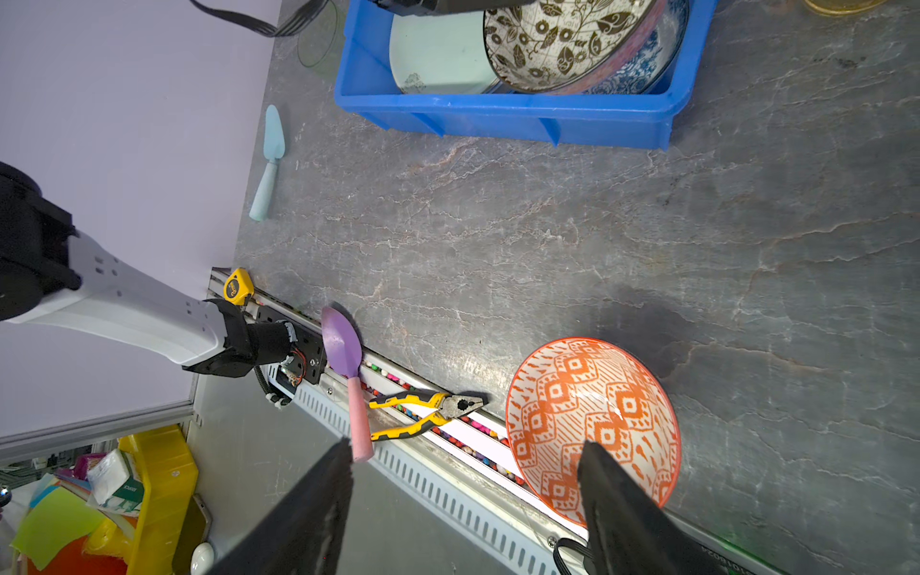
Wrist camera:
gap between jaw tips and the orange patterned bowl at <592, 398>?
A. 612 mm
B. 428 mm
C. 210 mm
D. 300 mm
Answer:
C. 210 mm
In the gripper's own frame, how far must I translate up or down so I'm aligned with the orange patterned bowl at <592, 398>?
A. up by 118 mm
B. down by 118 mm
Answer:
B. down by 118 mm
